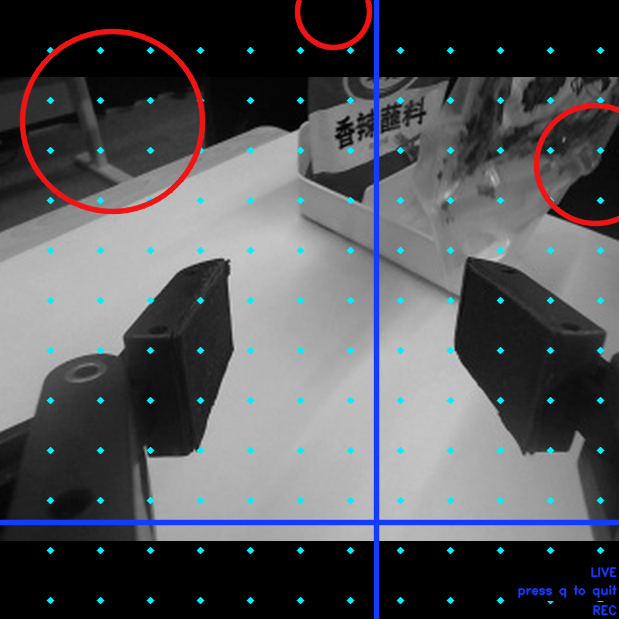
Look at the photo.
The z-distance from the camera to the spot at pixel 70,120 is 205.4 cm.
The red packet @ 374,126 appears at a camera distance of 40.0 cm.
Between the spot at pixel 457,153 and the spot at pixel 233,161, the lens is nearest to the spot at pixel 457,153.
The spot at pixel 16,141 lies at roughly 182.3 cm from the camera.
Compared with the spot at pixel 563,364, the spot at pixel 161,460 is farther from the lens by 18.0 cm.
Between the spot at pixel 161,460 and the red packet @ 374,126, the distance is 33.9 cm.
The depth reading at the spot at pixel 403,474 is 26.0 cm.
